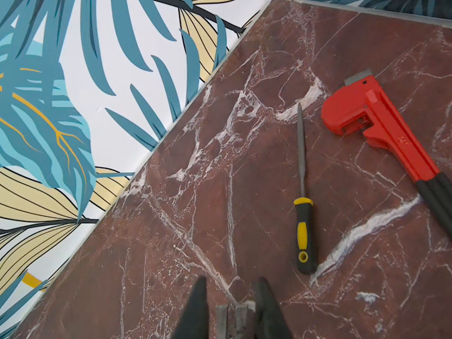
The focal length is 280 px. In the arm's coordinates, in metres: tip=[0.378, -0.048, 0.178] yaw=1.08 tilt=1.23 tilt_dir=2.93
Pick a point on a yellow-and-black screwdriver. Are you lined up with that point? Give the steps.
Yellow-and-black screwdriver: pixel (303, 203)
Going straight down, the gripper lands at: (372, 334)
Gap right in the picture: about -0.028 m
Gap up in the picture: about 0.095 m
Picture right, in the arm's axes = (cos(yaw), sin(yaw)) = (cos(1.08), sin(1.08)) = (0.471, 0.882)
Picture up, in the arm's axes = (-sin(yaw), cos(yaw)) = (-0.882, 0.471)
Move = gap right * picture right + gap up * picture up = -0.028 * (0.471, 0.882) + 0.095 * (-0.882, 0.471) = (-0.097, 0.020) m
Target = tip + move = (0.378, -0.048) + (-0.097, 0.020) = (0.281, -0.028) m
Distance to move = sqrt((-0.097)^2 + 0.020^2) = 0.099 m
Lined up (within 0.02 m)? 0.099 >= 0.02, so no
